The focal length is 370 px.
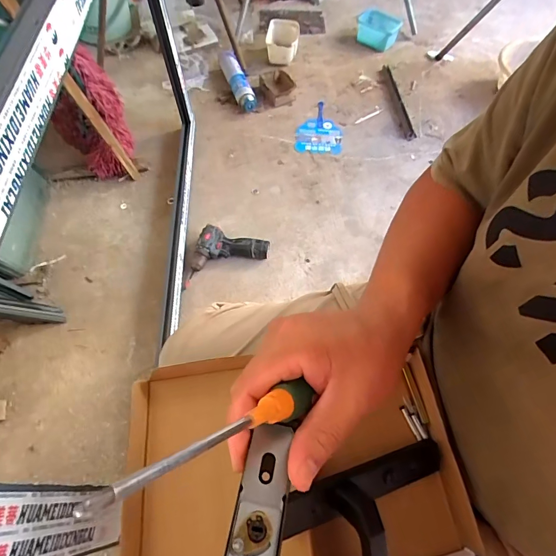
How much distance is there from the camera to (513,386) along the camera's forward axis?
0.301 metres

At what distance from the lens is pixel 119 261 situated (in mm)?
1116

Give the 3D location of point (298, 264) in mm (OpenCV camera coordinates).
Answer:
(59, -40, 1087)

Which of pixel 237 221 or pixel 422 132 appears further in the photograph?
pixel 422 132

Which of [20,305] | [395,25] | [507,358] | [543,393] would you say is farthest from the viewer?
[395,25]

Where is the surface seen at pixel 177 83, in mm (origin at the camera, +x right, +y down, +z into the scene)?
(-350, -678, 1296)

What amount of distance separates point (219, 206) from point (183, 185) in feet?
0.434

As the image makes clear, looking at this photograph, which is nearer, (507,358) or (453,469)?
(507,358)

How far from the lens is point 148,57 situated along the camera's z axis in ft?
5.858

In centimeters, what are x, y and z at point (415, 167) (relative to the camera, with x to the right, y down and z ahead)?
(48.0, -38.5, 129.9)

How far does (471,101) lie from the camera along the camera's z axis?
152.3cm

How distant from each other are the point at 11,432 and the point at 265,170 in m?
1.035

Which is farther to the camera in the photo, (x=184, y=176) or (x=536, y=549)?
(x=184, y=176)

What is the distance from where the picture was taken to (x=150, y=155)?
1.331 metres

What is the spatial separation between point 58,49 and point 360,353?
21.13 inches

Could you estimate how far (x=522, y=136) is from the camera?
0.286m

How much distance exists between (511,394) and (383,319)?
130mm

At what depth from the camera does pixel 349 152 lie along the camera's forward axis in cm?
135.6

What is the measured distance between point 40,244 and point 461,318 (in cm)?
118.4

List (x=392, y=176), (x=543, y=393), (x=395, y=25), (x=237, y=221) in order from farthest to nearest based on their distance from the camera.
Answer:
1. (x=395, y=25)
2. (x=392, y=176)
3. (x=237, y=221)
4. (x=543, y=393)

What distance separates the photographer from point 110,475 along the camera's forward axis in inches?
32.46

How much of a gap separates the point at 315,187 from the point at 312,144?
0.756ft

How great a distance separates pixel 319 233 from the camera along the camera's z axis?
1147mm
